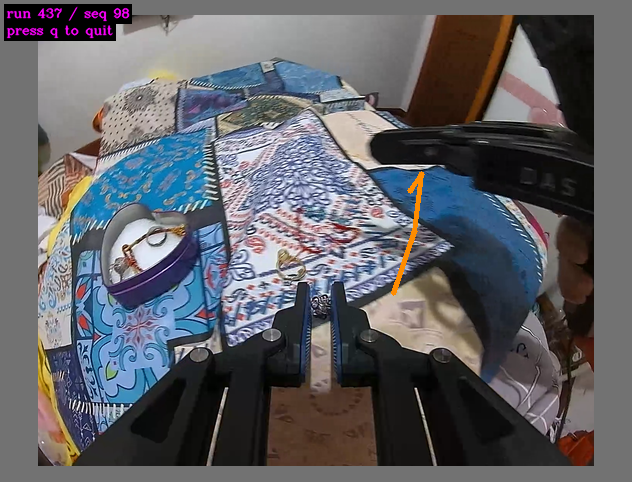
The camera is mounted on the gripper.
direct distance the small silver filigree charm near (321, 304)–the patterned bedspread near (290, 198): 10.9 centimeters
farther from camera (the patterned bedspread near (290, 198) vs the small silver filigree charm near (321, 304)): the patterned bedspread
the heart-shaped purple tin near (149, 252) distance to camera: 17.5 centimeters
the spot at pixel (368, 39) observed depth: 127.3 centimeters
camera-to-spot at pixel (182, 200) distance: 24.5 centimeters
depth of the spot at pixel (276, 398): 11.5 centimeters
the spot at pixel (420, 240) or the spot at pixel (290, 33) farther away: the spot at pixel (290, 33)
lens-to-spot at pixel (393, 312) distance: 12.8 centimeters
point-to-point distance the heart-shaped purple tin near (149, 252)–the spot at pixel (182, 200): 9.2 centimeters
